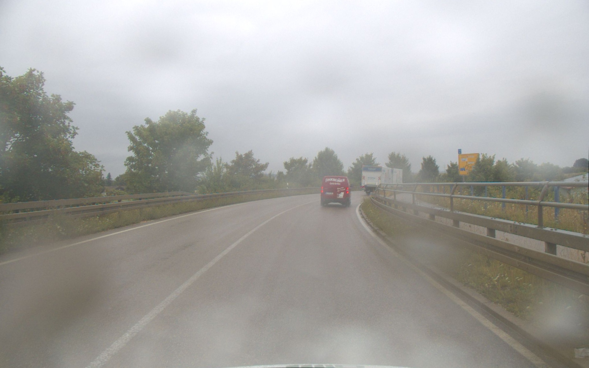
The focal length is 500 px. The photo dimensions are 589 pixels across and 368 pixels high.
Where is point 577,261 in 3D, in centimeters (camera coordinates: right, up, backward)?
(306, -84, -545)

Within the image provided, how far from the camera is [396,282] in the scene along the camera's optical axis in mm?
7732

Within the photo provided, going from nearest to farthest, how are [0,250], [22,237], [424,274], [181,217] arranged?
[424,274] → [0,250] → [22,237] → [181,217]

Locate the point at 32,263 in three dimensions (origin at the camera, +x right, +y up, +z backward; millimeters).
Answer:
(-4880, -1432, -9056)

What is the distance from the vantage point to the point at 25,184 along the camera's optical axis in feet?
59.4

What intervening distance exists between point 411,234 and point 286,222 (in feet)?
24.0

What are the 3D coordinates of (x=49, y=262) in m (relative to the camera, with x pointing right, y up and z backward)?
(-4.59, -1.43, -9.11)

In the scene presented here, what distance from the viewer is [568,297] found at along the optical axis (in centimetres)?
550

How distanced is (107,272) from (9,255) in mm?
3084

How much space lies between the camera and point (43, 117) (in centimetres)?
1748

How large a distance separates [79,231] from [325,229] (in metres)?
7.62

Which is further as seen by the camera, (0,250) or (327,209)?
(327,209)

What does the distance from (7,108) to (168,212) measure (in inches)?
266

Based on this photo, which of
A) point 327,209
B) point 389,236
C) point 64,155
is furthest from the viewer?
point 327,209

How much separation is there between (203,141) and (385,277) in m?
26.3

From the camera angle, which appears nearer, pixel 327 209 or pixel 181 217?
pixel 181 217

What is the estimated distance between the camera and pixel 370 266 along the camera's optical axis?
9.07 m

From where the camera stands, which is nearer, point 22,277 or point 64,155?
point 22,277

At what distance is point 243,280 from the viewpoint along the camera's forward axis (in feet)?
25.2

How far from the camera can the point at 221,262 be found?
9.26 metres

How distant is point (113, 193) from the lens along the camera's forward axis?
66.0 ft

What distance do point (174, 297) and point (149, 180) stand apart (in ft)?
87.3

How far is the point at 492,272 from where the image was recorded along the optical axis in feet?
24.5
